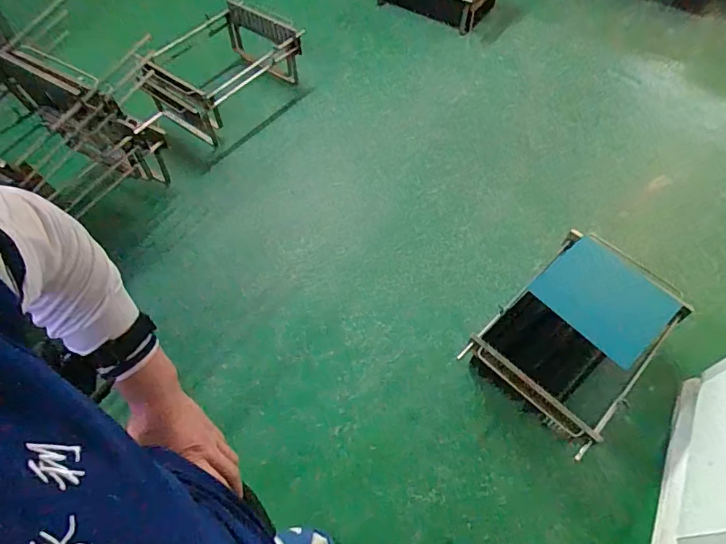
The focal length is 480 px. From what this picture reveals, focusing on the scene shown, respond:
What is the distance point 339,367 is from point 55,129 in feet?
4.232

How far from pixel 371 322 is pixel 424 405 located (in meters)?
0.343

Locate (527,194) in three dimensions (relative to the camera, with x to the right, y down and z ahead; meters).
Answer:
(0.665, -0.312, 1.946)

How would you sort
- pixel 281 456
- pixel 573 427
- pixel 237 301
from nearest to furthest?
pixel 573 427 < pixel 281 456 < pixel 237 301

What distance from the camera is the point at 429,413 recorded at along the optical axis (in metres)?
1.527

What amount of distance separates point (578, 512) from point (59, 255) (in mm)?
1498

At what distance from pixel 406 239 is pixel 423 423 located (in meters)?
0.717

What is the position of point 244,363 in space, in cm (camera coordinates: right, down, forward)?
(-39.4, 30.4, 160.3)

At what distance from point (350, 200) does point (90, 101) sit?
3.240 ft

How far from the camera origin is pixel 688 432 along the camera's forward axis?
56.49 inches

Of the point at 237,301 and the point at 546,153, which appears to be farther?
the point at 546,153

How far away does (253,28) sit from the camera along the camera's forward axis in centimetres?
242.7

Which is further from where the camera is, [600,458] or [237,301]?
[237,301]

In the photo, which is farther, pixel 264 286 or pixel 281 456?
pixel 264 286

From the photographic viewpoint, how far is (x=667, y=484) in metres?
1.399

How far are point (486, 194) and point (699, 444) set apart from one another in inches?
43.23

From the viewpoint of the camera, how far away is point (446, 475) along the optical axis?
4.730 feet

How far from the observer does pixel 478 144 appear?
84.76 inches

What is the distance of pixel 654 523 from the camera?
136.3cm

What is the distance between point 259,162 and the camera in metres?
2.039

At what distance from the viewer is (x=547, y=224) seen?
1.870m

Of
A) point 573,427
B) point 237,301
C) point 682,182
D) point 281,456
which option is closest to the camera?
point 573,427

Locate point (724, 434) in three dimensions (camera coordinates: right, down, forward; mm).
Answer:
(970, 437, 1293)
